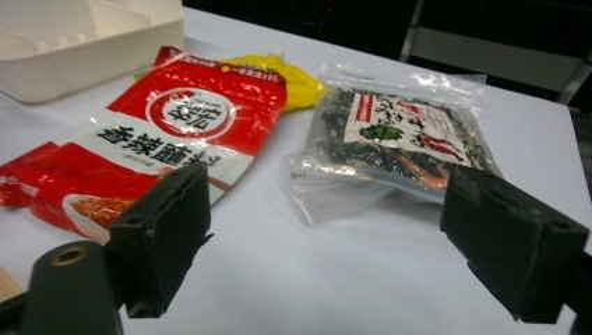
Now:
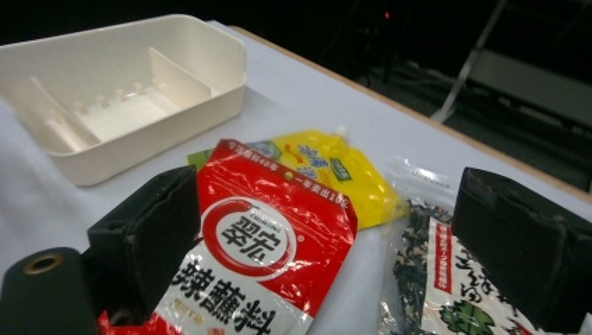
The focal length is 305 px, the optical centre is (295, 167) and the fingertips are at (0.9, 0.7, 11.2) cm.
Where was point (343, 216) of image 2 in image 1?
[276, 88]
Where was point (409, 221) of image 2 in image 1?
[338, 97]
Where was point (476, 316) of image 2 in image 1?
[389, 130]
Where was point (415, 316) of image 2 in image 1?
[338, 135]
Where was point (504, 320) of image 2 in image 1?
[412, 131]
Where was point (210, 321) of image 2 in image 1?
[160, 164]
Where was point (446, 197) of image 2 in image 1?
[371, 85]
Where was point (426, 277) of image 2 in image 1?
[348, 116]
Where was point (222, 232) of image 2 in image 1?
[168, 112]
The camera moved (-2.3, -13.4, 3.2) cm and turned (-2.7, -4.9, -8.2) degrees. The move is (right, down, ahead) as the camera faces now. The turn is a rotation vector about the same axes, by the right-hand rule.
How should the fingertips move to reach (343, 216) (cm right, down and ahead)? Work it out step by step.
Same point in image 1: (276, 88)
Lens distortion: small
Corrected for the turn = (276, 88) rotated by (2.7, 4.9, 8.2) degrees = (315, 72)
Shift in y = 72 - 216 = -144 px
Pixels from centre = 72 - 167 = -95 px
Depth = (focal length * move down - pixels from centre * move ahead) / shift = (305 * (-13.4) - (-95) * 3.2) / (-144) = (-4087 - (-304)) / (-144) = -3783 / (-144) = 26.3 cm
Right of the camera = (x - centre x) * depth / focal length = (343 - 295) * 26.3 / 305 = 4.1 cm
Down from the camera = (y - centre y) * depth / focal length = (216 - 167) * 26.3 / 305 = 4.2 cm
Offset = (right, down, depth) - fingertips = (4.1, 4.2, 26.3) - (0.9, 0.7, 11.2) = (3.2, 3.5, 15.1) cm
Between the fingers? no
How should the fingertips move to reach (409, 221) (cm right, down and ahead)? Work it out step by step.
Same point in image 1: (338, 97)
Lens distortion: small
Corrected for the turn = (338, 97) rotated by (2.7, 4.9, 8.2) degrees = (377, 89)
Shift in y = 89 - 221 = -132 px
Pixels from centre = 89 - 167 = -78 px
Depth = (focal length * move down - pixels from centre * move ahead) / shift = (305 * (-13.4) - (-78) * 3.2) / (-132) = (-4087 - (-249.6)) / (-132) = -3837.4 / (-132) = 29.1 cm
Right of the camera = (x - centre x) * depth / focal length = (409 - 295) * 29.1 / 305 = 10.9 cm
Down from the camera = (y - centre y) * depth / focal length = (221 - 167) * 29.1 / 305 = 5.2 cm
Offset = (right, down, depth) - fingertips = (10.9, 5.2, 29.1) - (0.9, 0.7, 11.2) = (10.0, 4.5, 17.9) cm
Between the fingers? no
